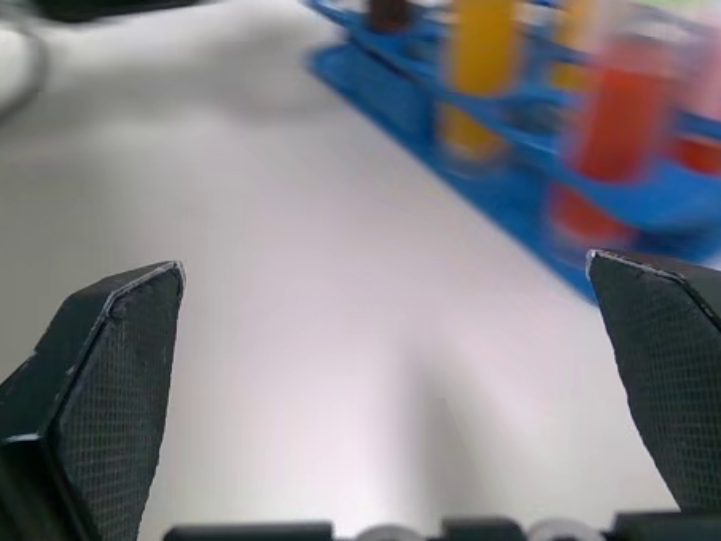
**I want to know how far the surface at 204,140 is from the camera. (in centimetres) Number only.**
31.5

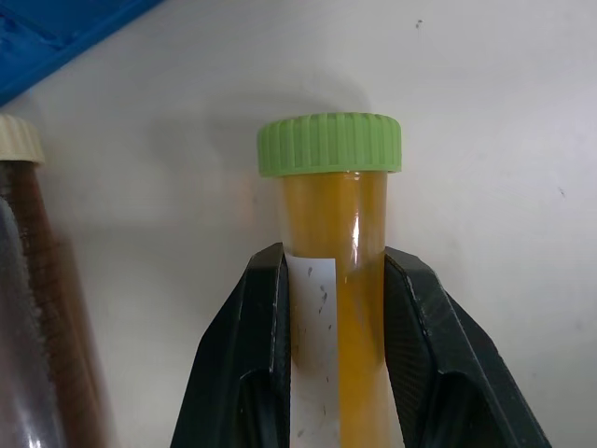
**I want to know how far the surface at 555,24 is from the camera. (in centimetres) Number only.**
9.6

